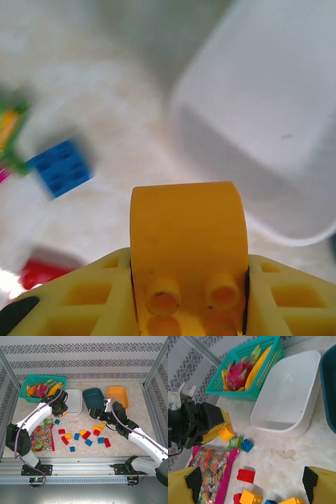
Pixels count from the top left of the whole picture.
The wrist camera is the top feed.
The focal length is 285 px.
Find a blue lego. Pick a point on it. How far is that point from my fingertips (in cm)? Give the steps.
Where the fingertips would meet: pixel (192, 268), depth ≈ 9.4 cm
Blue lego: pixel (61, 167), depth ≈ 19.3 cm
Ahead = object depth − fingertip depth = 19.3 − 9.4 = 9.9 cm
Right of the fingertips ≈ -8.8 cm
Down from the fingertips ≈ -3.3 cm
Total distance = √(ahead² + right² + down²) = √(9.9² + (-8.8)² + (-3.3)²) = 13.7 cm
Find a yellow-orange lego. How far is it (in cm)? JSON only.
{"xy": [187, 231], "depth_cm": 7.7}
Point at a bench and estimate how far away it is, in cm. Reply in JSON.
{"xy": [122, 98], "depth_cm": 22.1}
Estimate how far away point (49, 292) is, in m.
0.065
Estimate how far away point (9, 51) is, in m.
0.195
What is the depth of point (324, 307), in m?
0.060
